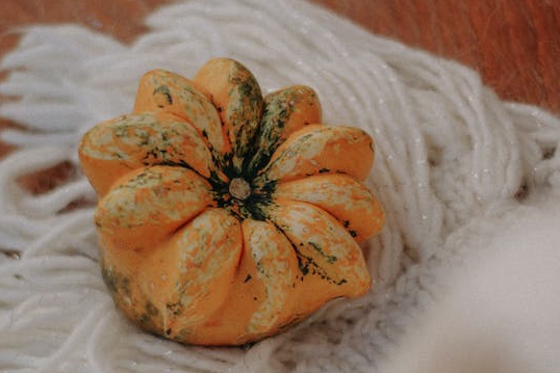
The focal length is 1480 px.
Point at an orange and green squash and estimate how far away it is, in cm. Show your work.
Position in the image: (229, 205)
Endpoints: (81, 163), (372, 235)
Size in pixels = √((372 - 81)² + (235 - 163)²) = 300 px
Actual size ≈ 12.5 cm
Distance = focal length · actual size / size in pixels = 1480 · 12.5 / 300 = 61.7 cm
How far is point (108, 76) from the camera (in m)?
0.73
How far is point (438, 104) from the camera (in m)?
0.69
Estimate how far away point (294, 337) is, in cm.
64.0
